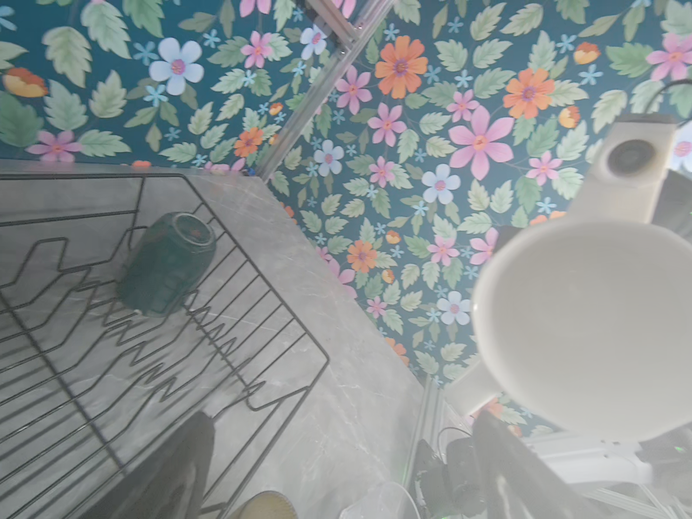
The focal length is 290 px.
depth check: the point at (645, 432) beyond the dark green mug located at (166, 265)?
No
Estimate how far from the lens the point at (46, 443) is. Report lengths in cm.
25.7
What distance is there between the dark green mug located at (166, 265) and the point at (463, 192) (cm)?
63.6
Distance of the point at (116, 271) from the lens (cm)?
38.9
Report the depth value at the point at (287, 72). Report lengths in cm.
64.1
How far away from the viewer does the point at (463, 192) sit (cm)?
70.4
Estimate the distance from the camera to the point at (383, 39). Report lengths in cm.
69.7
